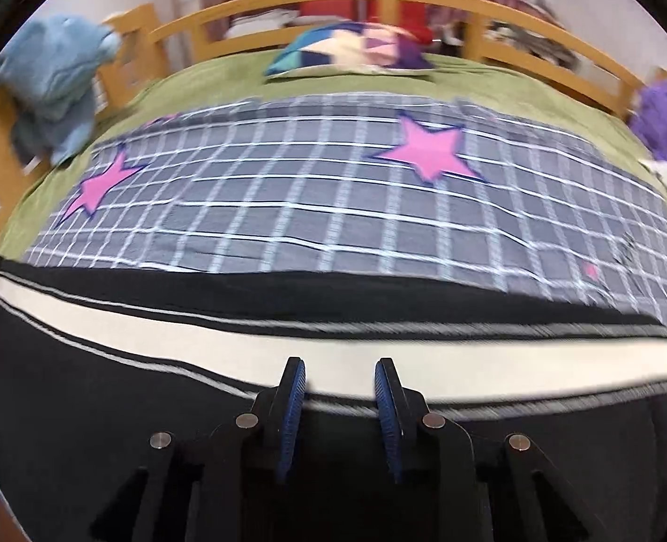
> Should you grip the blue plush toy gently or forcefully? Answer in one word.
Gently
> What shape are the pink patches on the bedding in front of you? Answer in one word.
Stars
> Does the gap between the lens and the checked blanket at column 334, row 199 exceed 40 cm? Yes or no?
no
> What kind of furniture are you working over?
You are working over a bed with a wooden frame.
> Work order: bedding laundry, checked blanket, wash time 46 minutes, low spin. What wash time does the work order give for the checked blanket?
The work order gives a wash time of 46 minutes.
